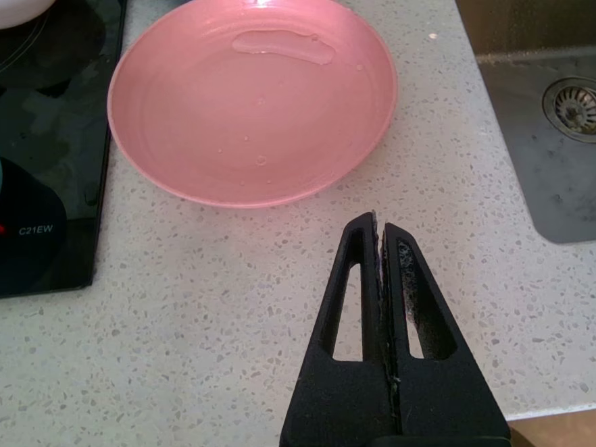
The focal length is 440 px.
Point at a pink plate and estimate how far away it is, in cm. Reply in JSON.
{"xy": [254, 86], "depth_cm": 35.2}
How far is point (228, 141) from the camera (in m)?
0.327
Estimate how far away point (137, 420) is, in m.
0.242
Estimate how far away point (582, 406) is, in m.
0.245
